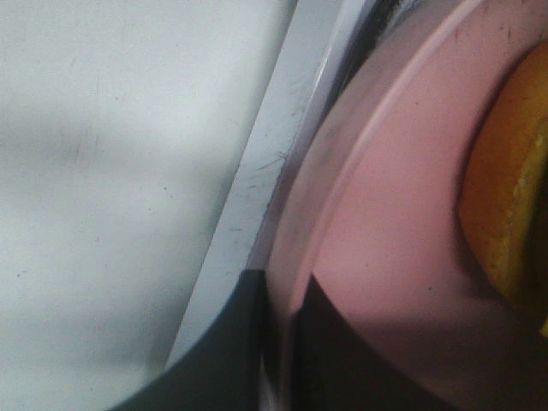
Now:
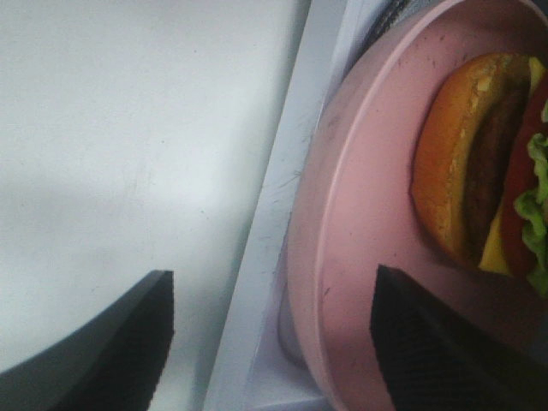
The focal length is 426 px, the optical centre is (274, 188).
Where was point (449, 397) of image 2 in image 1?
on the gripper
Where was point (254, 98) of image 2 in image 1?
[239, 54]
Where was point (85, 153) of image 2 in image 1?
[10, 105]
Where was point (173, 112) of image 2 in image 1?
[132, 62]
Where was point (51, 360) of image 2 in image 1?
on the gripper
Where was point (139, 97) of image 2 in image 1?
[86, 37]
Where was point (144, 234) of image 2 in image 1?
[87, 210]
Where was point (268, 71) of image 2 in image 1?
[259, 21]
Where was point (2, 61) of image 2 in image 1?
out of view
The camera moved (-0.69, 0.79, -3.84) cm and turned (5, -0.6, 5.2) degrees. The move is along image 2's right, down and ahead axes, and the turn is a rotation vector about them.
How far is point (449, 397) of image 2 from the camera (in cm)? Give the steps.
Same point in image 1: it moves with the camera, so can't triangulate
Depth by eye ≈ 7.7 cm
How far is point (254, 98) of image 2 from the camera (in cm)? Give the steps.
Same point in image 1: (239, 54)
Lens distortion: small
Without the rotation = (239, 54) rotated by (-5, 0.6, -5.2) degrees = (234, 97)
Parallax in x = 234 - 254 = -20 px
Pixels from centre = 234 - 274 = -40 px
Depth = (focal length × move right - pixels from centre × move ahead) / parallax = (426 × (-0.69) - (-40) × (-3.84)) / (-20) = (-293.94 - 153.6) / (-20) = -447.54 / (-20) = 22.4 cm
